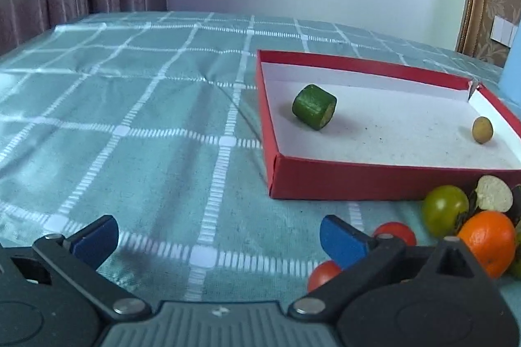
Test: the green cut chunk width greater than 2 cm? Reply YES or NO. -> YES.
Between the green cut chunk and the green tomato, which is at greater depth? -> The green cut chunk.
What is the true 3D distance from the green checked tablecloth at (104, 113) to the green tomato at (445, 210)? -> 27.8 cm.
